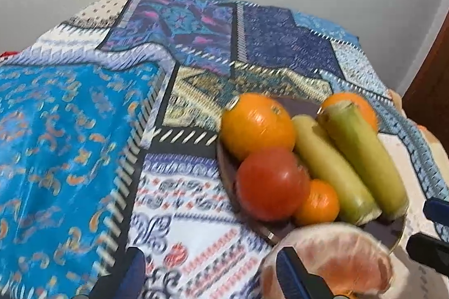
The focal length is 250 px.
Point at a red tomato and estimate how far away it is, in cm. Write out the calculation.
Position in the image: (271, 186)
Edge pixels: (244, 211), (296, 159)
Size in the image = √((296 − 244)² + (211 − 159)²) = 74 px
Real size ≈ 4.6 cm
Depth = focal length × real size ÷ size in the image = 250 × 4.6 ÷ 74 = 15.5 cm
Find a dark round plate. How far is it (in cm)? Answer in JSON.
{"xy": [388, 232], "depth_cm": 18.1}
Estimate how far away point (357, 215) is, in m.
0.17
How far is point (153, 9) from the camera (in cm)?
32.3
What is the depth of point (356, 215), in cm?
16.9
